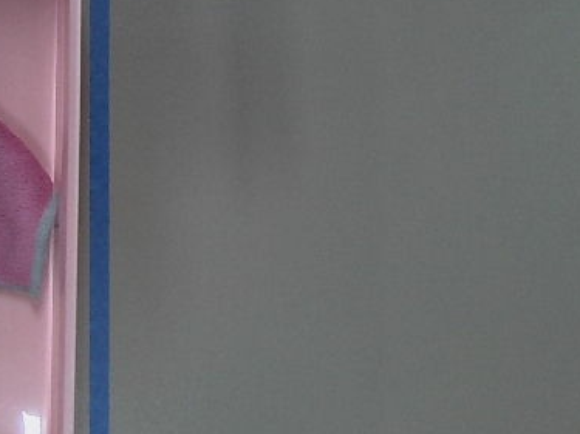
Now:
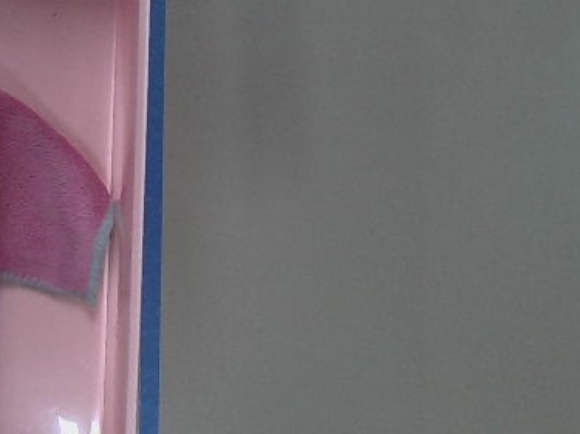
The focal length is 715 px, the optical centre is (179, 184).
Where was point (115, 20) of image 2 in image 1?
[56, 1]
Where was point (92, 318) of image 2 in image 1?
[36, 311]
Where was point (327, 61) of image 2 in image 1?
[277, 41]
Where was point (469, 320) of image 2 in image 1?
[425, 304]
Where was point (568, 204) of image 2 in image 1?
[524, 185]
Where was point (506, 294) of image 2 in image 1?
[462, 277]
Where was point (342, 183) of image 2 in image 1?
[295, 166]
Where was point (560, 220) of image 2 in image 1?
[516, 201]
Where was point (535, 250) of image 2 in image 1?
[491, 232]
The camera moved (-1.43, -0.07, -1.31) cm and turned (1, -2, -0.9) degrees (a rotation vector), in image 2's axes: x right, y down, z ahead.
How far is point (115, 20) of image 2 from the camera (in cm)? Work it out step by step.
Same point in image 1: (56, 1)
Lens distortion: small
Without the rotation = (56, 1) rotated by (-1, 2, 0.9) degrees = (85, 13)
Parallax in x = 85 - 115 = -30 px
Pixels from centre = 85 - 179 = -94 px
Depth = (focal length · move right - pixels from centre · move ahead) / parallax = (715 · (-1.43) - (-94) · (-1.31)) / (-30) = (-1022.45 - 123.14) / (-30) = -1145.59 / (-30) = 38.2 cm
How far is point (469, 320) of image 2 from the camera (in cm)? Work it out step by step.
Same point in image 1: (425, 304)
Lens distortion: small
Without the rotation = (425, 304) rotated by (-1, 2, 0.9) degrees = (452, 323)
Parallax in x = 452 - 469 = -17 px
Pixels from centre = 452 - 179 = 273 px
Depth = (focal length · move right - pixels from centre · move ahead) / parallax = (715 · (-1.43) - 273 · (-1.31)) / (-17) = (-1022.45 - (-357.63)) / (-17) = -664.82 / (-17) = 39.1 cm
